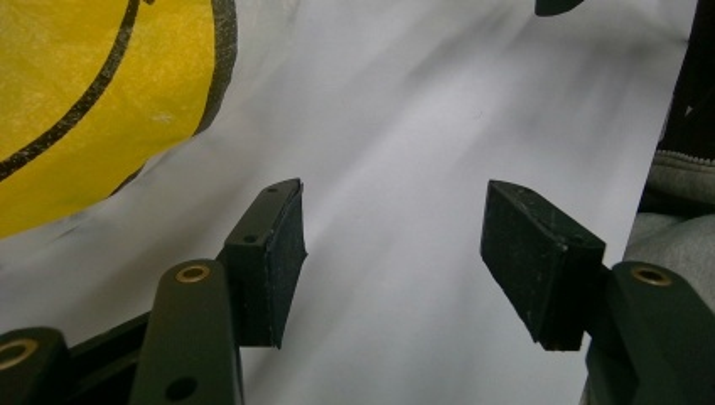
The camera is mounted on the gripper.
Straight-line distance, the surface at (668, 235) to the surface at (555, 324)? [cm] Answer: about 18.3 cm
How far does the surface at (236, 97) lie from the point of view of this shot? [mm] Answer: about 163 mm
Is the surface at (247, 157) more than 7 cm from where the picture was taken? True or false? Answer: true
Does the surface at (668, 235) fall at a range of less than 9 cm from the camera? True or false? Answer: false
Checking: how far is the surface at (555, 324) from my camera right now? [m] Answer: about 0.074 m
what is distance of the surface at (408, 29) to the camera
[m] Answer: about 0.207 m
